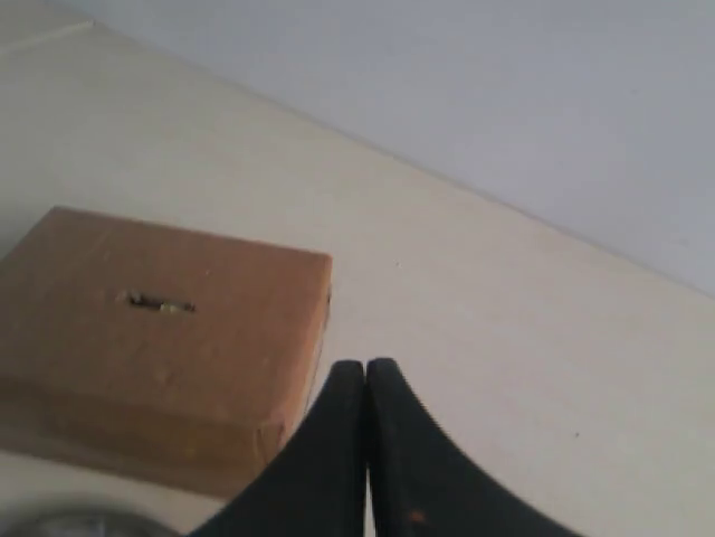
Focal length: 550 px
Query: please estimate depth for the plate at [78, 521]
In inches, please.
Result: 12.5 inches
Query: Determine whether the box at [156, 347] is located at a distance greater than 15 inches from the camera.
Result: no
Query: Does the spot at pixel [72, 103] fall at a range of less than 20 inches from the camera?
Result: no
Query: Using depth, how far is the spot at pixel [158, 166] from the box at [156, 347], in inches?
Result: 13.1 inches
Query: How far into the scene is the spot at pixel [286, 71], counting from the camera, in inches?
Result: 26.3 inches
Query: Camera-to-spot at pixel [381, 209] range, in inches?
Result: 22.5 inches
